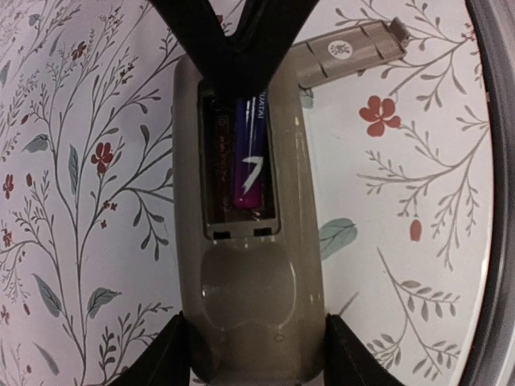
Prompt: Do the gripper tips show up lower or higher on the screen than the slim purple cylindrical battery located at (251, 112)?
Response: Lower.

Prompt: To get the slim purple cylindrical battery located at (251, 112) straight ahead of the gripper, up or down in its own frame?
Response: up

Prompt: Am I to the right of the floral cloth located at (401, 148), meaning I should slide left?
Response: No.

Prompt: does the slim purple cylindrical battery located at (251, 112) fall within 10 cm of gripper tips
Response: Yes.

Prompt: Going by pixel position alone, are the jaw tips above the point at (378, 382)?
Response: Yes.

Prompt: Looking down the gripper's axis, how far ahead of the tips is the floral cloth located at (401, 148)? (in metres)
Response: 0.036

